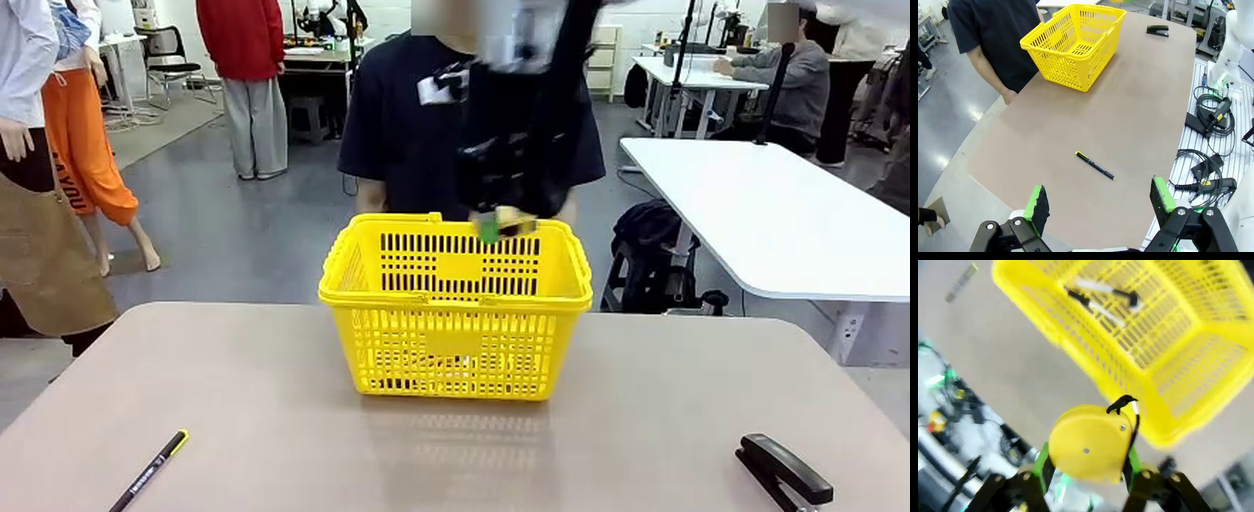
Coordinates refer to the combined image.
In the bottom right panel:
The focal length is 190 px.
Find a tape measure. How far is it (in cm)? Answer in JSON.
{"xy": [1087, 441], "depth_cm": 11.4}
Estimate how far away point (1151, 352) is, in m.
0.392
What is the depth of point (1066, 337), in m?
0.220
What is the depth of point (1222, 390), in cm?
22.1
